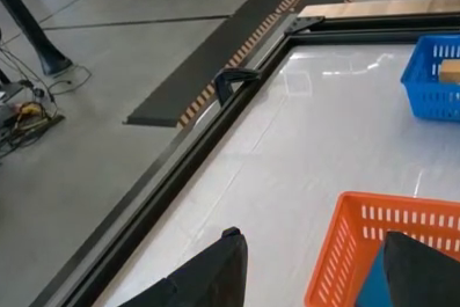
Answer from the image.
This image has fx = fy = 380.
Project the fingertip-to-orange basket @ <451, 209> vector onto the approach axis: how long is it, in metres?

~0.177 meters

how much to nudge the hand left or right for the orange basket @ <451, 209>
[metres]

right: 0.124 meters

